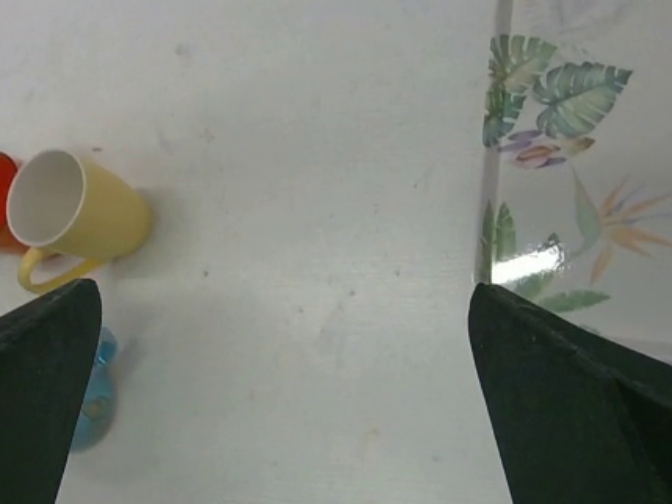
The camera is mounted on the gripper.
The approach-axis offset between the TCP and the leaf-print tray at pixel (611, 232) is 171 millimeters.
